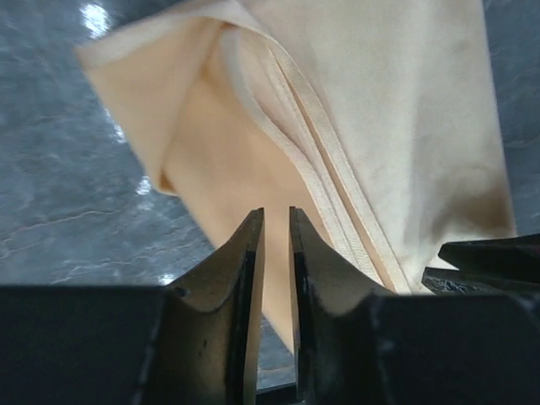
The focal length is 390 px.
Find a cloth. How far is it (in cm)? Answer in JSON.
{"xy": [322, 83], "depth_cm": 18.3}
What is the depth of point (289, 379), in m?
0.279
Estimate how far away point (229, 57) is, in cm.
15.9
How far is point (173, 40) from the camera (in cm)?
14.6
